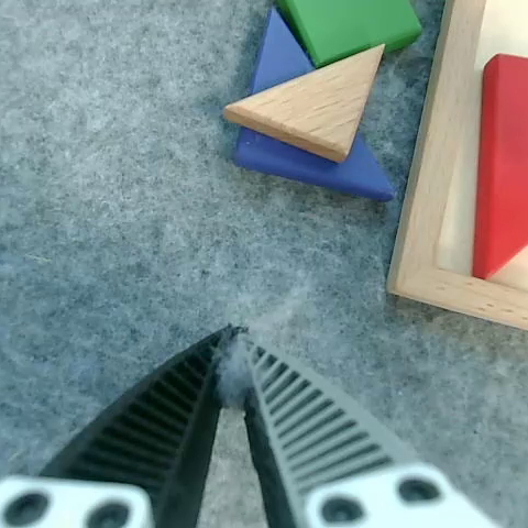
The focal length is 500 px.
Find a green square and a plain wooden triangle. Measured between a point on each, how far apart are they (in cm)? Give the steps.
Green square: at (350, 24), depth ≈ 14.6 cm
Plain wooden triangle: at (312, 105), depth ≈ 13.2 cm
Difference in the image plane ≈ 3.0 cm
Depth difference = 14.6 - 13.2 = 1.4 cm
Total distance = √(difference in the image plane² + depth difference²) = √(3.0² + 1.4²) = 3.3 cm
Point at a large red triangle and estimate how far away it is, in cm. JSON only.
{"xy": [527, 154], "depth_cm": 14.4}
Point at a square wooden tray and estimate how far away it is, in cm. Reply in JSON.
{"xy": [427, 210], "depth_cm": 14.0}
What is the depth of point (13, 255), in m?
0.137
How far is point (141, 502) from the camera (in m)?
0.070
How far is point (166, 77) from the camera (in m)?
0.148
